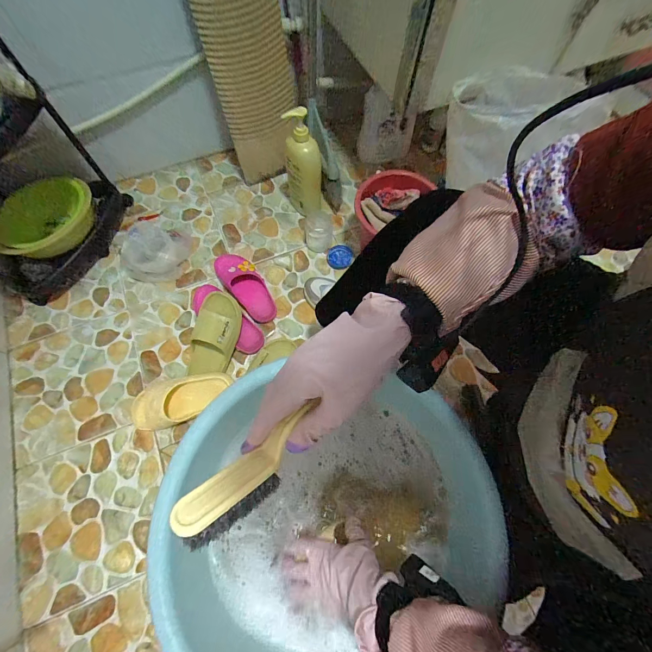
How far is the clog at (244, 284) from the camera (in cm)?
83.4
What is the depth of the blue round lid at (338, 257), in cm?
89.5
